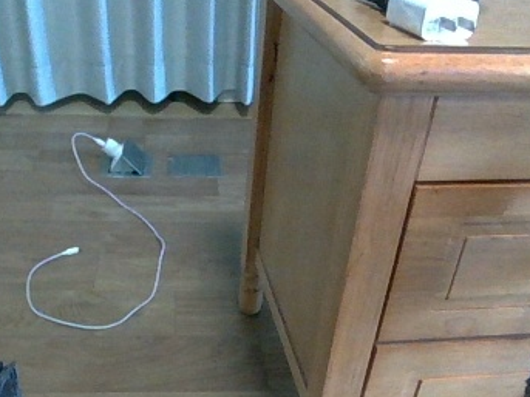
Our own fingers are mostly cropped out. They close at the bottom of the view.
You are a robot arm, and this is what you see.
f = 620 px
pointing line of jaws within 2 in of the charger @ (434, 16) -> Nope
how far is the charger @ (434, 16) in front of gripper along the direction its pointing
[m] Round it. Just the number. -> 0.32
